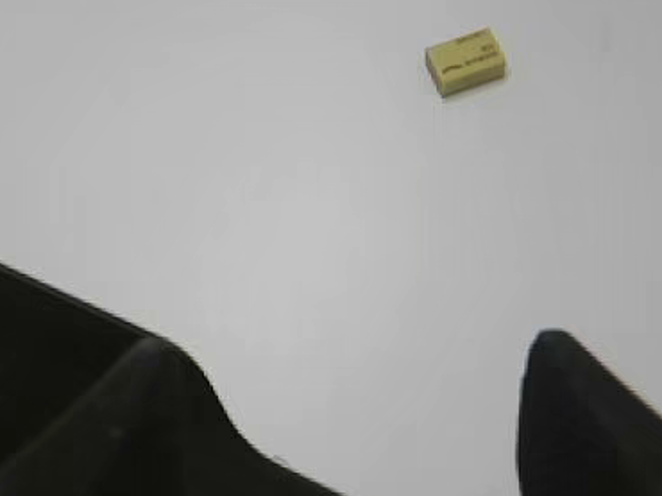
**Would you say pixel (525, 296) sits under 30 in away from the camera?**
yes

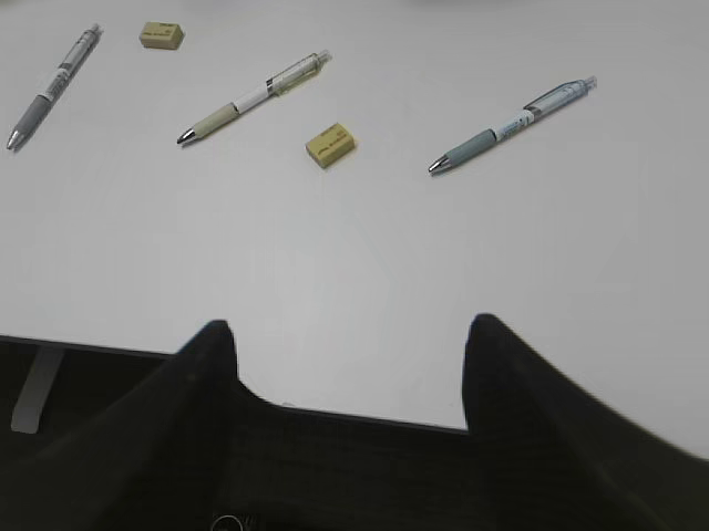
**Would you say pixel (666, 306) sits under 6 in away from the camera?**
no

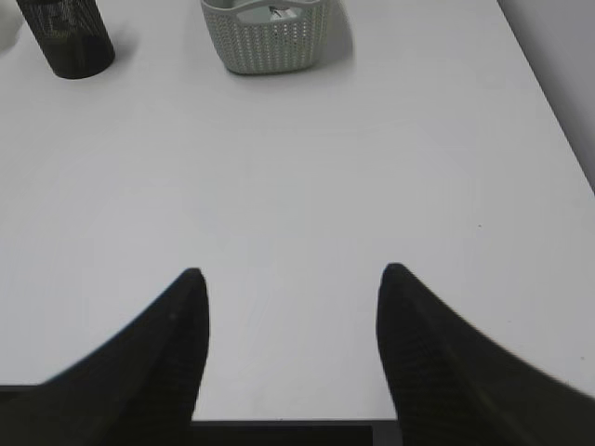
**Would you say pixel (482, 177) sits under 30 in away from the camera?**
yes

